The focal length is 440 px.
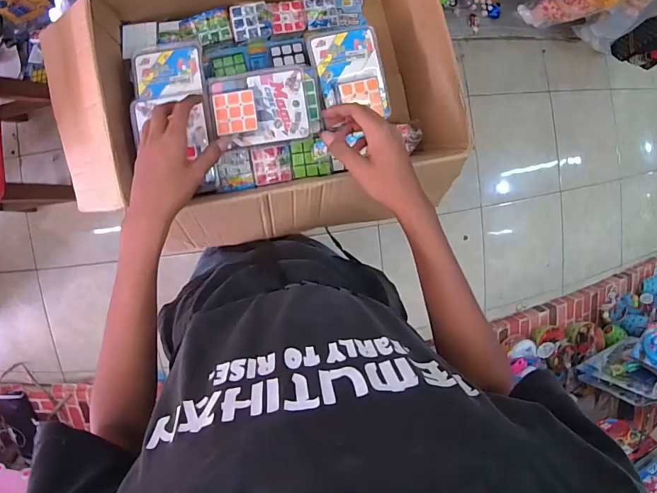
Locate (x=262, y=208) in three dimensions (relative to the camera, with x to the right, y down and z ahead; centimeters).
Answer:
(-8.4, -4.8, 54.9)

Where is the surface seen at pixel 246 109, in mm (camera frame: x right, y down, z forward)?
(-102, -171, 524)

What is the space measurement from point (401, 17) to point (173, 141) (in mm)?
445

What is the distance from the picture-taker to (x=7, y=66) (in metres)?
0.980

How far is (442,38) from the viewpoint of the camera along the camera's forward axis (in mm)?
530

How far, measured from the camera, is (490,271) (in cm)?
157.1

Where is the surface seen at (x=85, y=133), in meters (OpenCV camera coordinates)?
(-0.320, -0.142, 0.498)

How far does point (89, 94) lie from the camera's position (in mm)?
465

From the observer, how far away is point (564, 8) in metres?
0.955

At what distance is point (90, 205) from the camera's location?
0.552 metres

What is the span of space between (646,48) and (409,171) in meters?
1.470

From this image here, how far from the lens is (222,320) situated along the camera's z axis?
1.287ft

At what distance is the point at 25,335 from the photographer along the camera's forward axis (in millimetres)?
1312

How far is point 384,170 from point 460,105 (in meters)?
0.194

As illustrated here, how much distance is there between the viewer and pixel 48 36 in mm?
479
